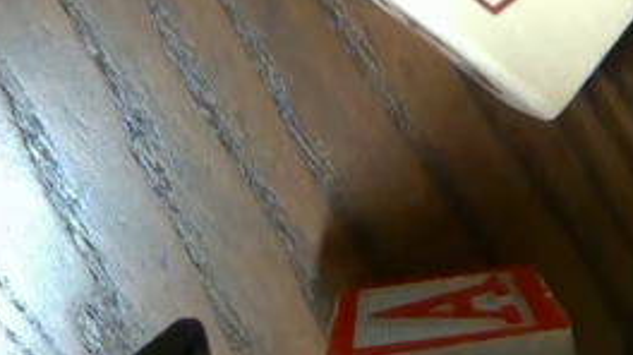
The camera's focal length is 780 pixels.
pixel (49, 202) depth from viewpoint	12.5cm
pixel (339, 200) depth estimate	12.1cm
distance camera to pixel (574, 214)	11.8cm
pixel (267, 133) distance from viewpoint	12.0cm
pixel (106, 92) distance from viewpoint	12.1cm
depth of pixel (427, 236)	12.0cm
